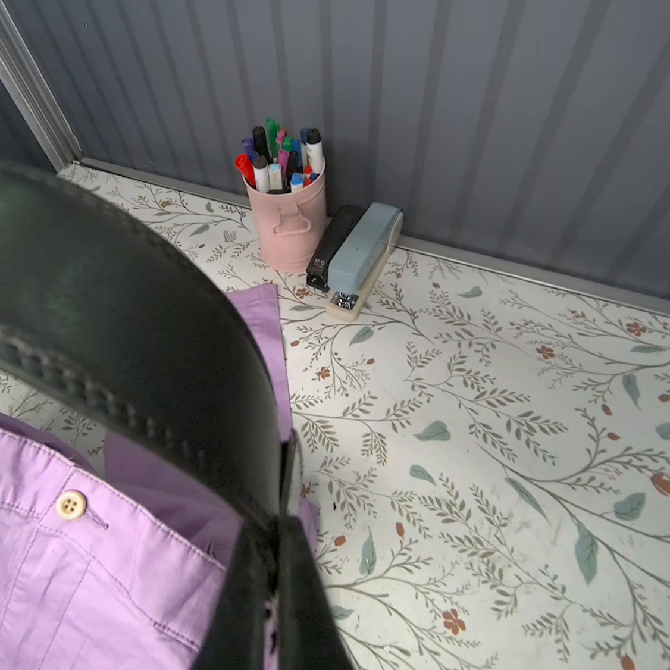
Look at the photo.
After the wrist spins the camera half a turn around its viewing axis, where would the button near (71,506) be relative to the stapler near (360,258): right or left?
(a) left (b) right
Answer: (b)
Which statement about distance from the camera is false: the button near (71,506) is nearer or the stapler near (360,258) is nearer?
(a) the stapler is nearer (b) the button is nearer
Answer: (a)
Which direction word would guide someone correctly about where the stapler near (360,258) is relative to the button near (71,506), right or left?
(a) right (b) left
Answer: (a)
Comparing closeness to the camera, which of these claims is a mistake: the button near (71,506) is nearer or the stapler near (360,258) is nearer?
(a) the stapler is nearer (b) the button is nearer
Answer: (a)
